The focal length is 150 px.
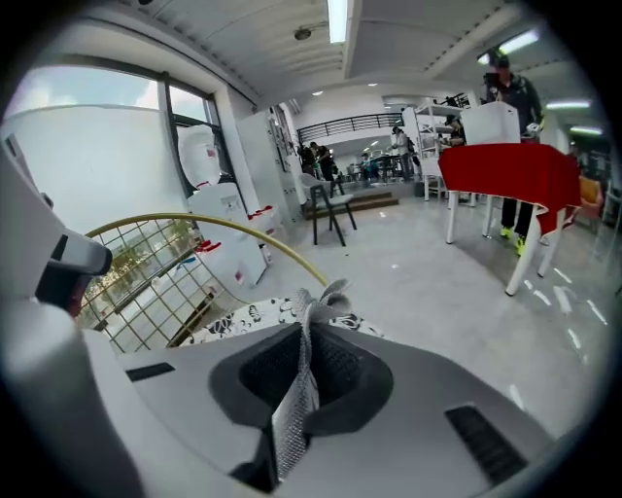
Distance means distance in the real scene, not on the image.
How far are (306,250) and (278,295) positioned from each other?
0.66m

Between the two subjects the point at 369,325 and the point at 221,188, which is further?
the point at 221,188

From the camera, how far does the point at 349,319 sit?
17.9 centimetres

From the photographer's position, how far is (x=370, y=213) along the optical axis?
2211mm

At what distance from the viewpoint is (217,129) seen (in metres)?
1.54

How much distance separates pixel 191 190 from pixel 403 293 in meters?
2.04

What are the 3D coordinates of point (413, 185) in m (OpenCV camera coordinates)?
(2.267, -1.433, 2.591)

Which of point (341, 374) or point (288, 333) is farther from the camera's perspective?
point (288, 333)

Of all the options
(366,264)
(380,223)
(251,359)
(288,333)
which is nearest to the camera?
(251,359)

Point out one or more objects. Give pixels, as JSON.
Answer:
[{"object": "grey waffle cloth", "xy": [307, 327]}]

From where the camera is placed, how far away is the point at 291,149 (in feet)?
8.44

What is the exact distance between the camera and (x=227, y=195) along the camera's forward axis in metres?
0.96

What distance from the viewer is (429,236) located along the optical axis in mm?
1183

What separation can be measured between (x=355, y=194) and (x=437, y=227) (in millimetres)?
1812

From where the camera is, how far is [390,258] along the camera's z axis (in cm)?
107.2

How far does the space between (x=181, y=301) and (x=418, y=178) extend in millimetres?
4593

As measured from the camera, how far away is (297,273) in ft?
3.97

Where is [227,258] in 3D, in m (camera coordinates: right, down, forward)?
(-0.533, 0.041, 0.914)
